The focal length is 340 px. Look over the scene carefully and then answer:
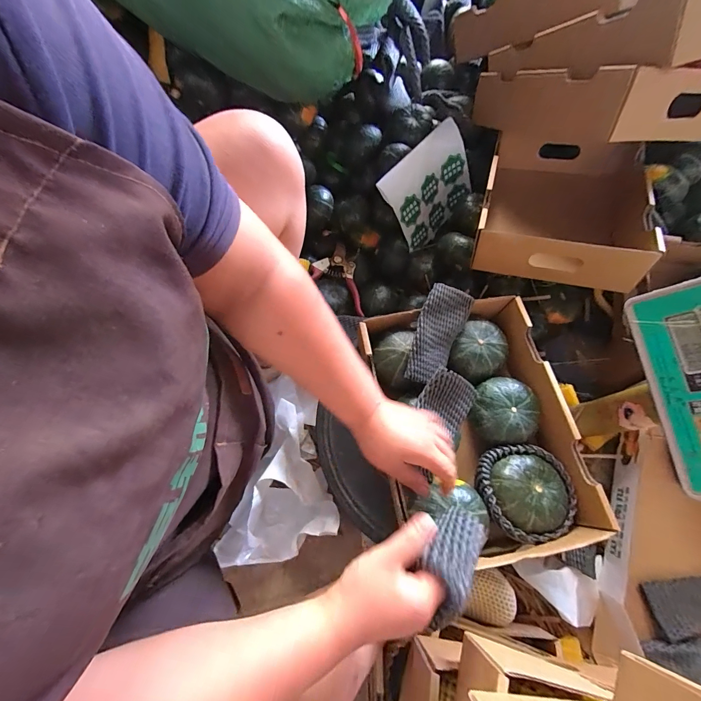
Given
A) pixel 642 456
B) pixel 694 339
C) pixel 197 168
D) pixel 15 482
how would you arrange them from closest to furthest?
pixel 15 482, pixel 197 168, pixel 694 339, pixel 642 456

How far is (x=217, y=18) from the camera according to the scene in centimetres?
49.3

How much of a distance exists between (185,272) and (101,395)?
2.74 inches

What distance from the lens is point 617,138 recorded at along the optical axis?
49.1 cm

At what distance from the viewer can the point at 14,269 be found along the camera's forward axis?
0.399ft

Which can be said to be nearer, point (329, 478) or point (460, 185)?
point (329, 478)

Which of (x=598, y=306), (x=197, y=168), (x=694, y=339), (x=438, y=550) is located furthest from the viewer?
(x=598, y=306)

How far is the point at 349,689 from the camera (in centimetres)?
35.9

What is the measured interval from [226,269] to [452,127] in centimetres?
61.6

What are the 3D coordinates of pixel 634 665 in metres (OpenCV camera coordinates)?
(0.153, 0.170, 0.181)

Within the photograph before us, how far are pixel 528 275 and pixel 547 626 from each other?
572 mm

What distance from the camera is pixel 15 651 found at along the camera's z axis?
0.125 meters

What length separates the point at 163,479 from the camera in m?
0.181

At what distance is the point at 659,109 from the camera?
1.544ft

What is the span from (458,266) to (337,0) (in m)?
0.458

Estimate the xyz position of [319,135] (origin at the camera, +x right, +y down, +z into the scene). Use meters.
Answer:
(-0.071, -0.497, 0.778)

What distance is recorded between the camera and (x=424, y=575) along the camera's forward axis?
11.27 inches

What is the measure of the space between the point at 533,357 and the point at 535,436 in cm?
11.9

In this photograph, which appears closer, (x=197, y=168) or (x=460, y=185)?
(x=197, y=168)

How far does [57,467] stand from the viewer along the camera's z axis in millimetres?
127

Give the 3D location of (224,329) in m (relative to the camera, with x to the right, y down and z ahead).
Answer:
(-0.119, -0.020, 0.318)

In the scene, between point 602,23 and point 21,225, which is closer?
point 21,225

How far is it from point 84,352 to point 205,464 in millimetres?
167
